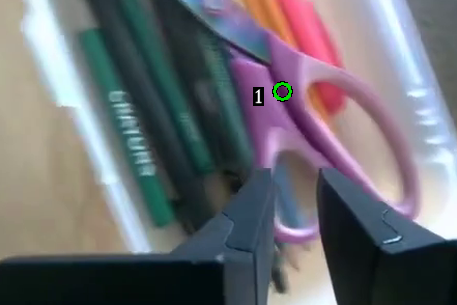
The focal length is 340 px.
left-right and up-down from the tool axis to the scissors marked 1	0 cm left, 2 cm up
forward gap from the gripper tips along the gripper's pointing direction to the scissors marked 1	4 cm
